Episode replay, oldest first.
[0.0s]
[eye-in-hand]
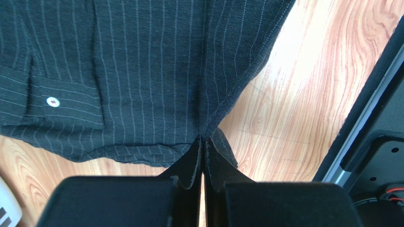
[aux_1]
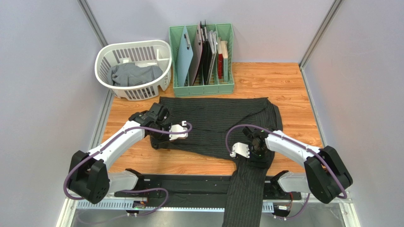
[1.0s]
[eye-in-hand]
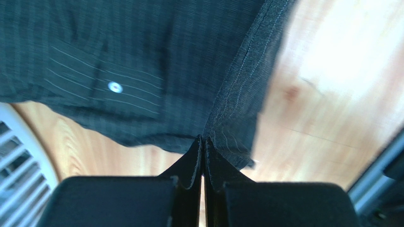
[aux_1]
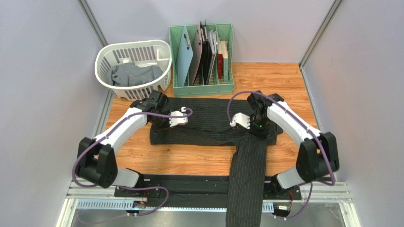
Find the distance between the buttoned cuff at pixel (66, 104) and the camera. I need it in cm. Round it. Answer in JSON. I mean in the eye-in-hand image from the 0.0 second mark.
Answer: {"estimate_cm": 21}
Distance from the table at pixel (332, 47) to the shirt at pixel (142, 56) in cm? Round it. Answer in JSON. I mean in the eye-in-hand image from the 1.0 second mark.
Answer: {"estimate_cm": 17}
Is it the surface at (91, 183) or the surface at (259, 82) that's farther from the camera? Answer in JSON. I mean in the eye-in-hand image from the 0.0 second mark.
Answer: {"estimate": "surface at (259, 82)"}
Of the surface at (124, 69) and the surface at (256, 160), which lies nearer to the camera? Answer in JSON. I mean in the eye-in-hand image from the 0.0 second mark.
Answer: {"estimate": "surface at (124, 69)"}
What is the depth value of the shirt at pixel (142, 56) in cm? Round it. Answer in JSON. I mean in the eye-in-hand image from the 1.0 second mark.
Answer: {"estimate_cm": 20}
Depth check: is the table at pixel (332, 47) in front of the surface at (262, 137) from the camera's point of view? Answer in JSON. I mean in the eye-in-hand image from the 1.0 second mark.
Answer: {"estimate": true}
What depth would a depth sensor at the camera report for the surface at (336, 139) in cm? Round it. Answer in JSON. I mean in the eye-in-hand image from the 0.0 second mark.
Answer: {"estimate_cm": 21}
